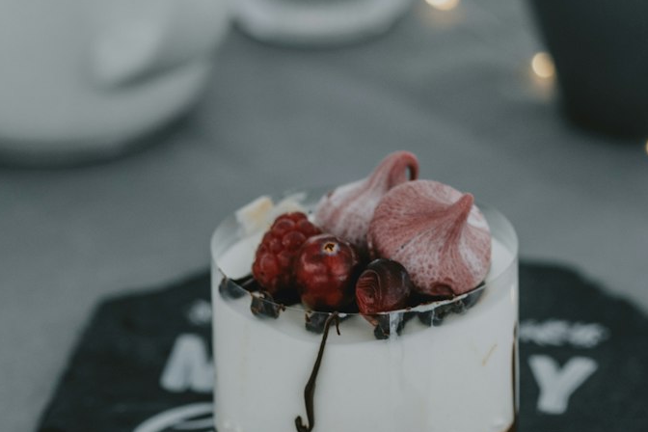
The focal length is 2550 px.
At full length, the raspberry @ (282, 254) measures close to 1.7 centimeters.
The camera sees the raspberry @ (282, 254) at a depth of 47.9 centimeters.
